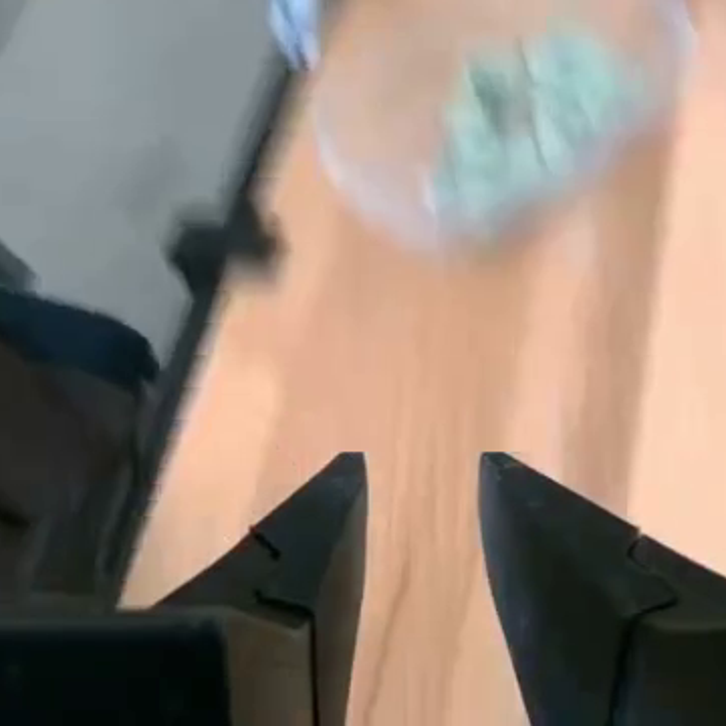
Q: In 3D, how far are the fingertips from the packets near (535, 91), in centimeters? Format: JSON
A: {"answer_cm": 24.7}
